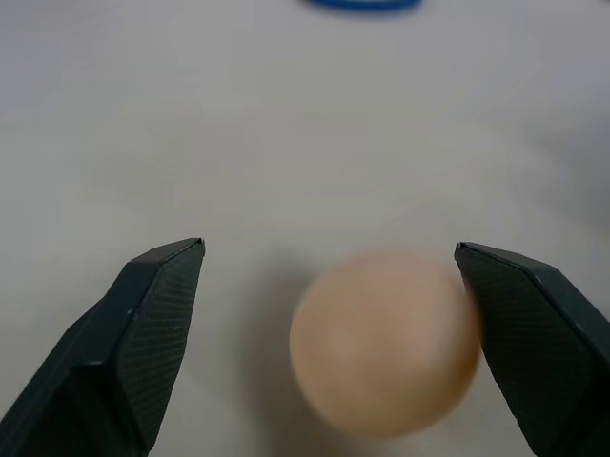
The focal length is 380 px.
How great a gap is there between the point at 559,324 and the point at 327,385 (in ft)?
0.154

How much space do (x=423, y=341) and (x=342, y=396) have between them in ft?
0.070

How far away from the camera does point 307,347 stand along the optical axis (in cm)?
8.9

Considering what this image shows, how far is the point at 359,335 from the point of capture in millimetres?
84

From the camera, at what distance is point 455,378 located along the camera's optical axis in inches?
3.15

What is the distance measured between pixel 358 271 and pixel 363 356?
2.2cm

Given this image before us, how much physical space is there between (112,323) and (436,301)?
0.221ft

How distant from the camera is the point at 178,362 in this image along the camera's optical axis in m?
0.081

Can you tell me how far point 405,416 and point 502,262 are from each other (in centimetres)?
3.8

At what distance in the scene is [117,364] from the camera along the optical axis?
0.186 ft

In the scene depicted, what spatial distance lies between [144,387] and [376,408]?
4.6cm

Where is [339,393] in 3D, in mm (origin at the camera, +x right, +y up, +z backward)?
(8, -36, -81)

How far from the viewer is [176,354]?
80mm

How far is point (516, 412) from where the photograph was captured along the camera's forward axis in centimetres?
7.2

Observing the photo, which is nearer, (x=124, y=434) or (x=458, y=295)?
(x=124, y=434)

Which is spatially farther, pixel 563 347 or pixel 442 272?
pixel 442 272

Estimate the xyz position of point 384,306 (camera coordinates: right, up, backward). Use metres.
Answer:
(0.019, -0.018, -0.087)

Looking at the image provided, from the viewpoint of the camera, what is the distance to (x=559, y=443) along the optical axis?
0.208ft

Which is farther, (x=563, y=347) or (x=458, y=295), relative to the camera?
(x=458, y=295)

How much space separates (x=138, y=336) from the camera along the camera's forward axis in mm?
63

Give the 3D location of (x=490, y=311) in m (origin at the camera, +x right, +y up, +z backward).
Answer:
(0.040, -0.018, -0.080)
